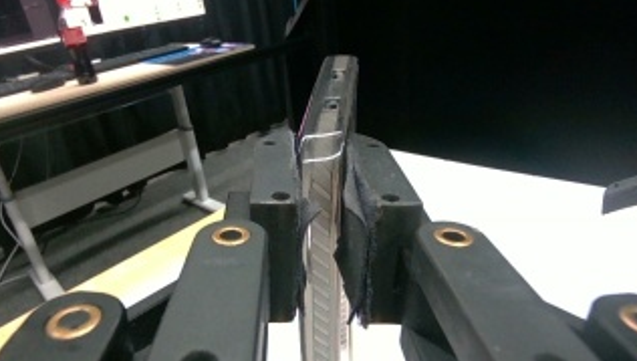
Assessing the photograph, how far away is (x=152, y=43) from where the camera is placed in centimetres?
198.5

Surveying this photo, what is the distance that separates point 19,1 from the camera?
1.35 m

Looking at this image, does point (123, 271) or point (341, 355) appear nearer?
point (341, 355)

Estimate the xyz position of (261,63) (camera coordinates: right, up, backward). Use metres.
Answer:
(-0.352, 0.706, -2.627)

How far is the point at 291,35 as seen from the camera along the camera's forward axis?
5.012 ft

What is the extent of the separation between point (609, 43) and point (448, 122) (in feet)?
1.49

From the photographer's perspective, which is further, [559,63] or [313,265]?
[559,63]

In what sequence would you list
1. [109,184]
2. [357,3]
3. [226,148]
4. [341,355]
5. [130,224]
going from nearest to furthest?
[341,355]
[357,3]
[109,184]
[130,224]
[226,148]

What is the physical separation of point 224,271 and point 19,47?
1.70m

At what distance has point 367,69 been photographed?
1.52m

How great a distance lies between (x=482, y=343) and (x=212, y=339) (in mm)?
34

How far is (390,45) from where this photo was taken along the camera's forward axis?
1413 mm

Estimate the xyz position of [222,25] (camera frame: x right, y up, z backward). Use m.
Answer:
(-0.527, 0.850, -2.362)

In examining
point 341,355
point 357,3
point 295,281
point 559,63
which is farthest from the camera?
point 357,3

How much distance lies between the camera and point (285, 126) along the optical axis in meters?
2.82

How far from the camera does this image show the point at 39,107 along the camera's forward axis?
3.294 ft

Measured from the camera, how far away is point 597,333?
6.3cm

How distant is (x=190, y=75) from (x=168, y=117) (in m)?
0.97

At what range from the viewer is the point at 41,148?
67.10 inches

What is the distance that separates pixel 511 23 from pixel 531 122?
0.25 meters

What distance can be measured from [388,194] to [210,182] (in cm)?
221.6

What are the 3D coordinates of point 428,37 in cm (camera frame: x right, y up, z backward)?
(31.3, 41.2, -128.6)

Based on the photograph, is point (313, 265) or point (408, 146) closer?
point (313, 265)
